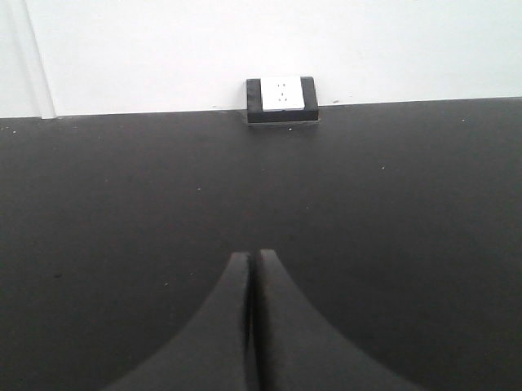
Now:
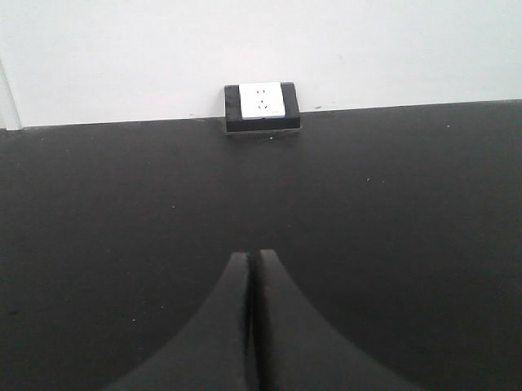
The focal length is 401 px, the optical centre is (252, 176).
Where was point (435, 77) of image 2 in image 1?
[451, 73]
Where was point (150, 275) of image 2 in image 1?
[178, 248]
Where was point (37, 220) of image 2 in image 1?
[75, 198]
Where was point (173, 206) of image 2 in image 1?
[198, 189]
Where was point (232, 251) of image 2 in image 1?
[252, 229]
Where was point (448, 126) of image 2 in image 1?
[462, 121]
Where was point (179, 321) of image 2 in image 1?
[206, 286]
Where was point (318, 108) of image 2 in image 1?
[336, 102]
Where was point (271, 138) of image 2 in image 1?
[290, 129]
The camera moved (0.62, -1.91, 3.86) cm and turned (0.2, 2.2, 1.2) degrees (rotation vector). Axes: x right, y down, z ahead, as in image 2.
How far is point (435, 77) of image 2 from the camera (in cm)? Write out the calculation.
Same point in image 1: (451, 73)
Lens distortion: small
With the camera's turn undone = (451, 73) rotated by (-0.2, -2.2, -1.2) degrees = (430, 72)
Disparity in x = 430 - 435 = -5 px, too small to triangulate
Estimated depth ≈ 86.7 cm
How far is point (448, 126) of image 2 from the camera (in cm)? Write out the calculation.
Same point in image 1: (462, 121)
Lens distortion: small
With the camera's turn undone = (462, 121) rotated by (-0.2, -2.2, -1.2) degrees = (442, 119)
Disparity in y = 119 - 126 = -7 px, too small to triangulate
Estimated depth ≈ 78.3 cm
